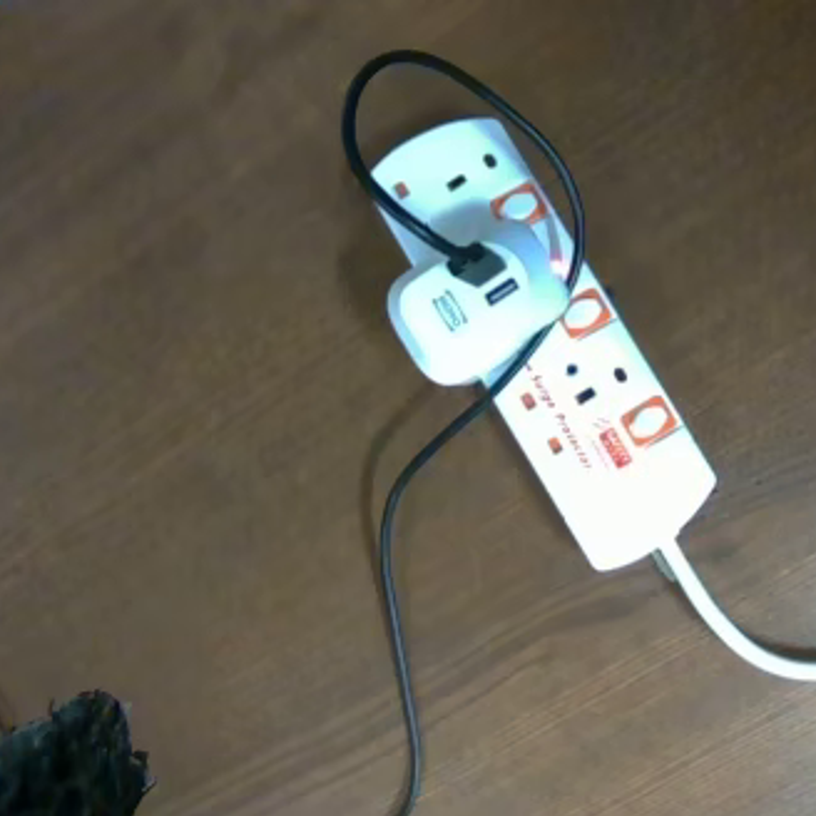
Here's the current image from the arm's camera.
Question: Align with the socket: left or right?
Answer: right

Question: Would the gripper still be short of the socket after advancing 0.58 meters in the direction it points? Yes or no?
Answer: no

